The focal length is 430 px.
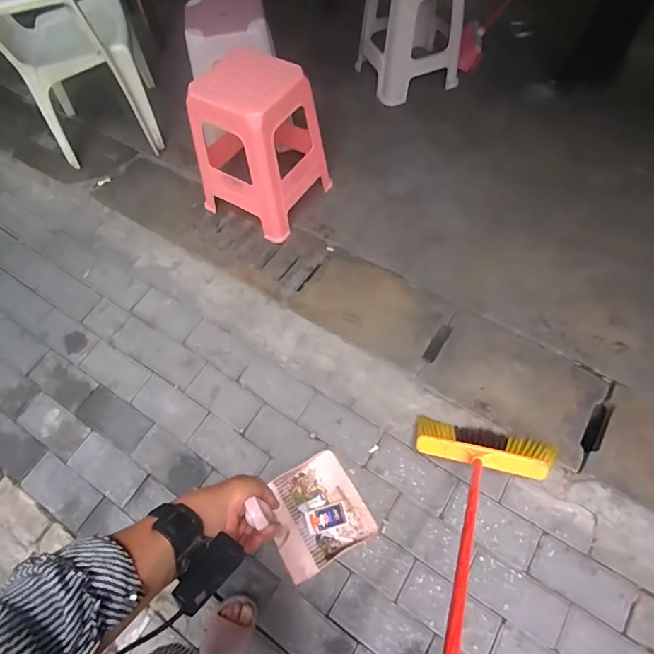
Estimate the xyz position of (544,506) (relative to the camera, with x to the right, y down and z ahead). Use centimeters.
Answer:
(57.8, 47.7, 114.0)

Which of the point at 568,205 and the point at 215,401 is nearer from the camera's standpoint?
the point at 215,401

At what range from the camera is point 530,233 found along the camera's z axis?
1.639 meters

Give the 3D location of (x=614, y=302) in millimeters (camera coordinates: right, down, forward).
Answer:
(951, -81, 1430)

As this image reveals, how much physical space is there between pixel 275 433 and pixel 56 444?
2.238ft

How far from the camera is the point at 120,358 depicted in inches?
54.79

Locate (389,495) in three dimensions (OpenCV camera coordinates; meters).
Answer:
(0.174, 0.466, 1.182)

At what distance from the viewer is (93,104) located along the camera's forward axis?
178.7 cm

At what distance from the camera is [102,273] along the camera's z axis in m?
1.511

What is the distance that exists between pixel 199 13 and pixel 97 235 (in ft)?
2.706

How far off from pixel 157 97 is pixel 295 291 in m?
1.225

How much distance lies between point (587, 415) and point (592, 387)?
0.301 ft

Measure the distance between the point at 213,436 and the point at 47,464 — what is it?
516mm

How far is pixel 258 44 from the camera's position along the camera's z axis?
1444 mm

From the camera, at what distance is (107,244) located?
1550 mm

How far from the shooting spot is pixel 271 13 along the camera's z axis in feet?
7.211

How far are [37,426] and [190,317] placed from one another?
576 mm

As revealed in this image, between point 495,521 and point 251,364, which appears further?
point 251,364

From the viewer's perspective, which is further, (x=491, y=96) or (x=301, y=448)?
(x=491, y=96)

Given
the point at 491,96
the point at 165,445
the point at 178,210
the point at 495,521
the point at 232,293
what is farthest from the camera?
the point at 491,96

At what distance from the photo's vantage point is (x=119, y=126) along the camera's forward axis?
5.759 ft

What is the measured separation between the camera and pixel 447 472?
1.189 metres

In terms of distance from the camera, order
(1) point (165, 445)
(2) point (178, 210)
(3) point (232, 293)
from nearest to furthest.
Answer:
(1) point (165, 445), (3) point (232, 293), (2) point (178, 210)
